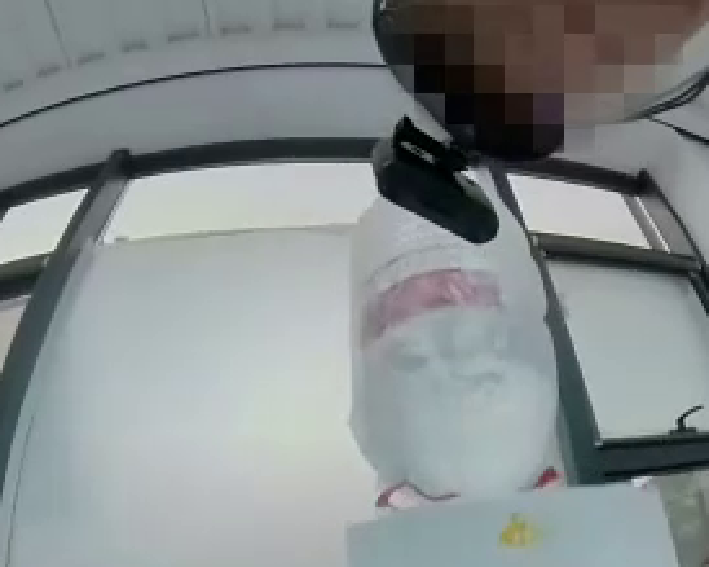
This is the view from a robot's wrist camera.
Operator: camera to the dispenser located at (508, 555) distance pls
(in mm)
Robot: 224 millimeters
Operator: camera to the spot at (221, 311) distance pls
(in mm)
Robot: 1277 millimeters
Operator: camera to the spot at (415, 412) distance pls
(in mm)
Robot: 372 millimeters
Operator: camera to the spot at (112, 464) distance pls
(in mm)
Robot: 947 millimeters
